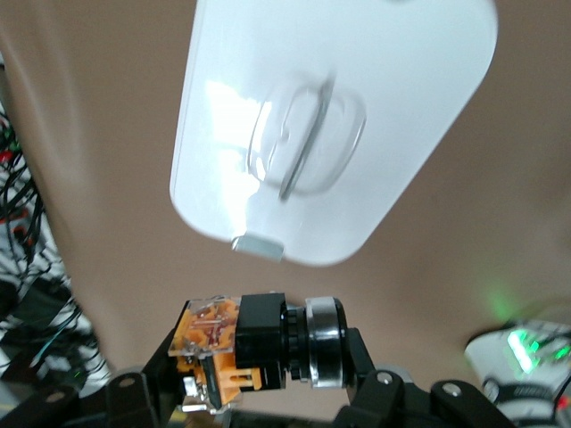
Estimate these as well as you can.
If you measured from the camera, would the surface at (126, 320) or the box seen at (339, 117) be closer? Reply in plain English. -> Of the surface at (126, 320) and the box seen at (339, 117), nearest the camera position is the box seen at (339, 117).
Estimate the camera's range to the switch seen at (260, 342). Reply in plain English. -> The distance between the lens and the switch seen at (260, 342) is 0.122 meters.
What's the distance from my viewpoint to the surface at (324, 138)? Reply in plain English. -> Seen from the camera, the surface at (324, 138) lies at a depth of 0.330 meters.
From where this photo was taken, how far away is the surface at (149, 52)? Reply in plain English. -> Seen from the camera, the surface at (149, 52) lies at a depth of 0.434 meters.
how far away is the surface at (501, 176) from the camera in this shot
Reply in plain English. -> The camera is separated from the surface at (501, 176) by 0.520 meters.
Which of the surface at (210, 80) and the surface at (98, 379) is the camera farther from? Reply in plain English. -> From the camera's viewpoint, the farther of the surface at (210, 80) and the surface at (98, 379) is the surface at (98, 379).
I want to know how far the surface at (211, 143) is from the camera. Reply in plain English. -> By my estimate, the surface at (211, 143) is 0.341 meters from the camera.
